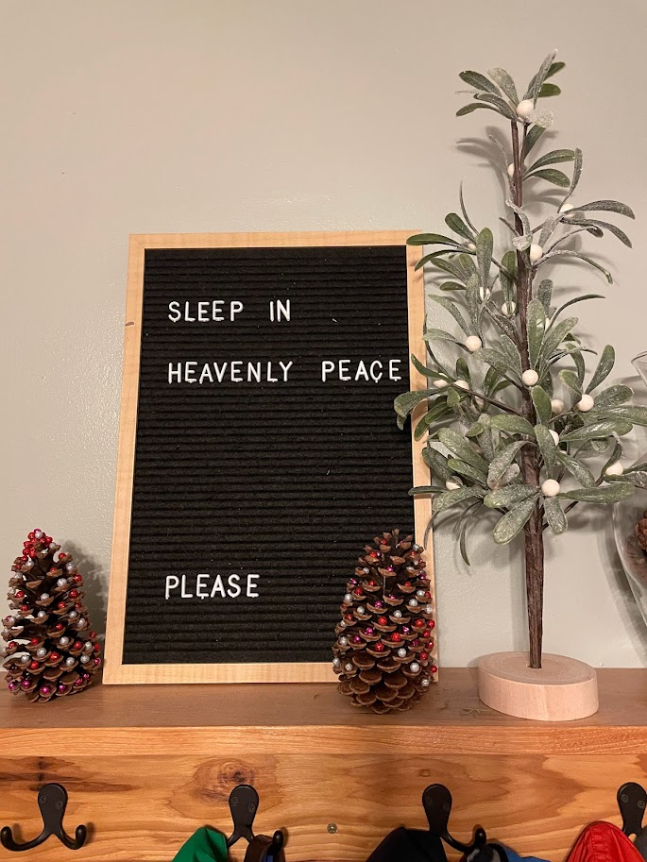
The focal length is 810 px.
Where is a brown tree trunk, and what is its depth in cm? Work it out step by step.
Location: (531, 451)
Opposite edges: (516, 123), (538, 667)
Size in the image = √((538 - 516)² + (667 - 123)²) = 544 px
Real size ≈ 50.2 cm
Distance from the camera = focal length · real size / size in the image = 810 · 50.2 / 544 = 74.7 cm
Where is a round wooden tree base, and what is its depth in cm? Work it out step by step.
Location: (538, 686)
Opposite edges: (479, 678), (597, 695)
Size in the image = √((597 - 479)² + (695 - 678)²) = 119 px
Real size ≈ 10.2 cm
Distance from the camera = focal length · real size / size in the image = 810 · 10.2 / 119 = 69.4 cm
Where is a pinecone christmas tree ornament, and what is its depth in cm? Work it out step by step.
Location: (387, 628)
Opposite edges: (380, 711), (395, 530)
Size in the image = √((395 - 380)² + (711 - 530)²) = 182 px
Real size ≈ 15.8 cm
Distance from the camera = focal length · real size / size in the image = 810 · 15.8 / 182 = 70.3 cm
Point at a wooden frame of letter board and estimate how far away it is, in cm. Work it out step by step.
Location: (129, 449)
Opposite edges: (167, 680), (292, 234)
Size in the image = √((292 - 167)² + (680 - 234)²) = 463 px
Real size ≈ 47.8 cm
Distance from the camera = focal length · real size / size in the image = 810 · 47.8 / 463 = 83.6 cm
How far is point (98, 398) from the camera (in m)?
0.892
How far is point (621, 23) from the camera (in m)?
0.932
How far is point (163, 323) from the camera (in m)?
0.876
